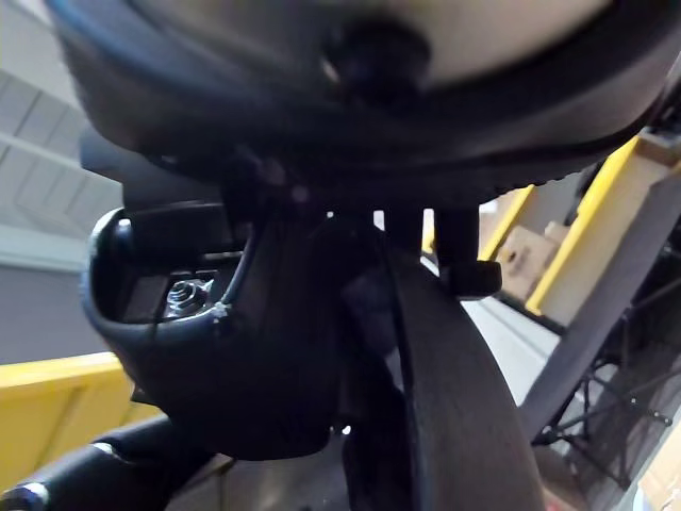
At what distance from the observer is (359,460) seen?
0.07 meters

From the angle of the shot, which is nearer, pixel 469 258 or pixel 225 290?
pixel 225 290

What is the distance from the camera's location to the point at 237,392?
0.198 ft

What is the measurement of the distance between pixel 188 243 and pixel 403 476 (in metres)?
0.06

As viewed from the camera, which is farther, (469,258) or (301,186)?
(469,258)

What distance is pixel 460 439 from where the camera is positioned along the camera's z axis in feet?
0.17

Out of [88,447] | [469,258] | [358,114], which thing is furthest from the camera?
[469,258]

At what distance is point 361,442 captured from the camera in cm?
6.8

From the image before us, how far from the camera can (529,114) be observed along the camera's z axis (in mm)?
51

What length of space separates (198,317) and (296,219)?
2.6cm

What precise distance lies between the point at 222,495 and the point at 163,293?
0.158 feet

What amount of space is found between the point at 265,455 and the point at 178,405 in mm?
22

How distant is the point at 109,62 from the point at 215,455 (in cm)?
7.8

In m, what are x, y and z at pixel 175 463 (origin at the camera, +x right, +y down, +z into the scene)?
(-0.039, 0.047, 0.074)

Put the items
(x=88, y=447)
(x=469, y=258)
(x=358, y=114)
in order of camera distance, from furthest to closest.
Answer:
(x=469, y=258)
(x=88, y=447)
(x=358, y=114)

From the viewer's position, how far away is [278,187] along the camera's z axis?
0.201 ft

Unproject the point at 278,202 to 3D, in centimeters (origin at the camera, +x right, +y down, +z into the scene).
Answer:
(-1.3, -1.1, 6.3)

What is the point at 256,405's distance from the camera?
6.3cm

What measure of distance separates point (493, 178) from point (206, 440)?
0.256 feet

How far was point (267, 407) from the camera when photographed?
0.06 metres

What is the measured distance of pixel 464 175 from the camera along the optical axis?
0.06 metres

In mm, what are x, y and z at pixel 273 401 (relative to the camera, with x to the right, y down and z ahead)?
(-14, 28, 63)
